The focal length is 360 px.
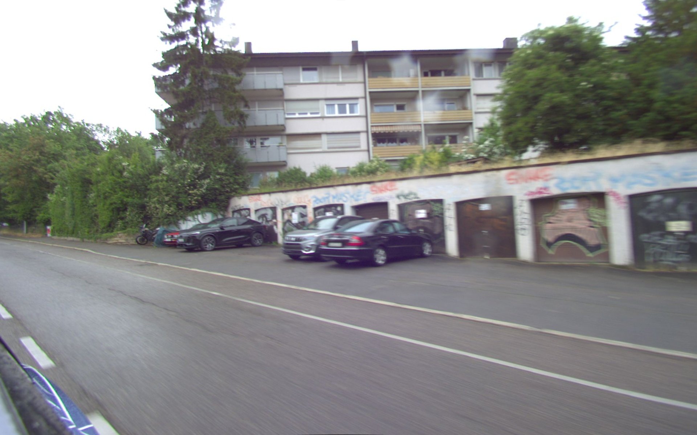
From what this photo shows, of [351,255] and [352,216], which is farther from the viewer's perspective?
[352,216]

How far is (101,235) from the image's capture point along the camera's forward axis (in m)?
24.3

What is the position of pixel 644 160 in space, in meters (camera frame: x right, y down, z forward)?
(8.30, -1.50, 9.95)

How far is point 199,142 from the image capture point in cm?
2338

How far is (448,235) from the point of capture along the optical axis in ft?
45.1

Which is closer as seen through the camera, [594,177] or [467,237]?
[594,177]

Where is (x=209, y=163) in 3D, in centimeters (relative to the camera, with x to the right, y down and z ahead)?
(-852, -330, 2310)

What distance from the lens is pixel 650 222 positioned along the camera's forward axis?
9973 mm

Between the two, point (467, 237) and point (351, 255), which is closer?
point (351, 255)

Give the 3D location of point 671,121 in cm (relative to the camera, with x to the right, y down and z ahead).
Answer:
(1156, -325, 1276)

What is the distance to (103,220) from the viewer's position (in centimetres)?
2399

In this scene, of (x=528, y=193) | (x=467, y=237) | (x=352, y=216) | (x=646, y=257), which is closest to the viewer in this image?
(x=646, y=257)

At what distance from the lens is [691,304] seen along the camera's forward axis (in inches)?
243

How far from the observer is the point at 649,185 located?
9905mm

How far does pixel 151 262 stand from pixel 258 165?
1434 cm

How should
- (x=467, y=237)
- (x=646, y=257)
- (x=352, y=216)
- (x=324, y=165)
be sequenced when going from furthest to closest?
(x=324, y=165), (x=352, y=216), (x=467, y=237), (x=646, y=257)

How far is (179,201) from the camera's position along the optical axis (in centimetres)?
2230

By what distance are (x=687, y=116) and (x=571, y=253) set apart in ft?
20.9

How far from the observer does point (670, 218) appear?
970 cm

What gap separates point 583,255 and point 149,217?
75.7ft

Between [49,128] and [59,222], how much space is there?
20776 millimetres

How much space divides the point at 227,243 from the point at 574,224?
584 inches

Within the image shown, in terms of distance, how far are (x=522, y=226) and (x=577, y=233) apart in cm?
153
